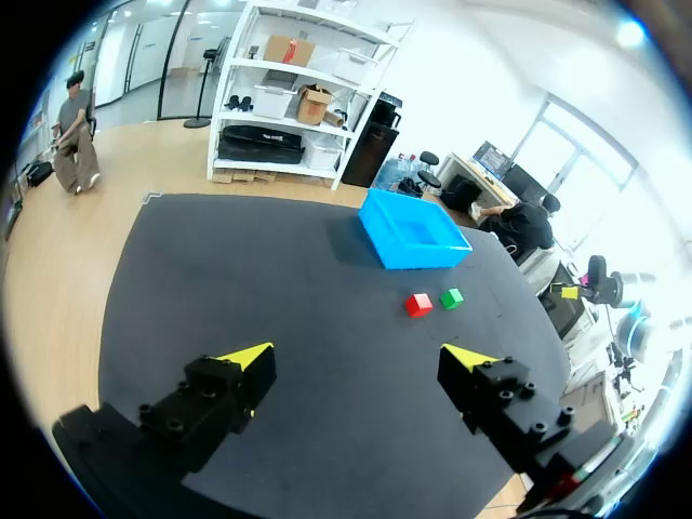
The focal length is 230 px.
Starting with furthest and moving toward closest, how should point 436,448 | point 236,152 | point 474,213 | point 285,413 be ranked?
point 474,213 > point 236,152 > point 436,448 > point 285,413

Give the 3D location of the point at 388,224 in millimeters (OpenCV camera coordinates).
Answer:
(58, -73, 404)

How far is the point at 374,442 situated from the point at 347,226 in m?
0.384

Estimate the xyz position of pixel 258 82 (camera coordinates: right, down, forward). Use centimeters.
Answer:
(-72.7, -135.7, 117.4)

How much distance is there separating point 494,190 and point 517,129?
149.2cm

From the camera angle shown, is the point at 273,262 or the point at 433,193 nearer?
the point at 273,262

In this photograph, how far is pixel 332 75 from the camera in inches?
45.58

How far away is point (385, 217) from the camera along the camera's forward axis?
408 millimetres

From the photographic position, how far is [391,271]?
1.380ft

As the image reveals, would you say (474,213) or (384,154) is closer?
(384,154)

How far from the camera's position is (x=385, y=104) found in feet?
5.533

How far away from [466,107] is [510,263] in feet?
7.725

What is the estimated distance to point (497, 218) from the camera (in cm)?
188.2

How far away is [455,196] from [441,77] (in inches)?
62.71

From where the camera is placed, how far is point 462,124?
2186mm

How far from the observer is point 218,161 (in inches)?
54.50

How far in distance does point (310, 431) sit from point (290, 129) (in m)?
2.133

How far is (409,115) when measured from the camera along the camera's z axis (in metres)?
1.951

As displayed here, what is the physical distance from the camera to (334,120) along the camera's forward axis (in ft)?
5.034

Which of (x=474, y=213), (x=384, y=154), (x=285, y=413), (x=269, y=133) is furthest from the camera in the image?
(x=474, y=213)

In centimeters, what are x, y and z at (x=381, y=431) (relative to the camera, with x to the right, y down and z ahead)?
(3.0, 20.1, 21.8)

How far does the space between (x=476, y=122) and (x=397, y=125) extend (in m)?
1.249

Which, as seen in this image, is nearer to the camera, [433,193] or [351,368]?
[351,368]
